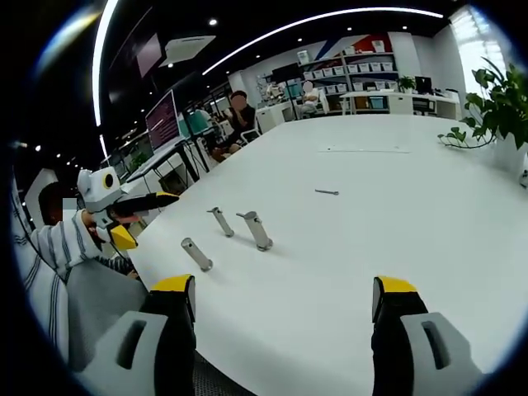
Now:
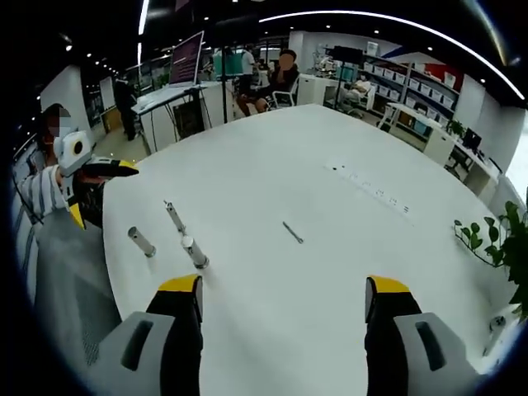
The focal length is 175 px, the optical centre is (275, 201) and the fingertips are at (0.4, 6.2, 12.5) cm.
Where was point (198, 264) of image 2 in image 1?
[263, 246]
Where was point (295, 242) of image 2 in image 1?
[332, 196]
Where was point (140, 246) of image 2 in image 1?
[196, 260]
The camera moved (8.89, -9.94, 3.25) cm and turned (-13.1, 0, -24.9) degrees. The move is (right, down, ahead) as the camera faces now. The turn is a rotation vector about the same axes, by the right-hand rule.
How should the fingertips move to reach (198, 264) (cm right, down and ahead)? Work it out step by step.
In image 1: (263, 246)
Lens distortion: too large to triangulate
Depth ≈ 23.5 cm
Right of the camera ≈ -11.7 cm
Down from the camera ≈ 9.5 cm
Offset = (right, down, depth) - fingertips = (-11.7, 9.5, 23.5) - (0.4, 6.2, 12.5) = (-12.1, 3.3, 11.0) cm
Between the fingers? no
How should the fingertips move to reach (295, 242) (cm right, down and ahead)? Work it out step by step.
In image 1: (332, 196)
Lens distortion: small
With the camera's turn undone = (332, 196) rotated by (13.1, 0, 24.9) degrees = (338, 182)
Parallax in y = 182 - 242 = -60 px
Pixels from centre = 182 - 201 = -19 px
Depth = (focal length · move down - pixels from centre · move ahead) / parallax = (175 · (-9.94) - (-19) · 3.25) / (-60) = (-1739.5 - (-61.75)) / (-60) = -1677.75 / (-60) = 28.0 cm
Right of the camera = (x - centre x) · depth / focal length = (295 - 275) · 28.0 / 175 = 3.2 cm
Down from the camera = (y - centre y) · depth / focal length = (242 - 201) · 28.0 / 175 = 6.6 cm
Offset = (right, down, depth) - fingertips = (3.2, 6.6, 28.0) - (0.4, 6.2, 12.5) = (2.8, 0.4, 15.5) cm
Between the fingers? no
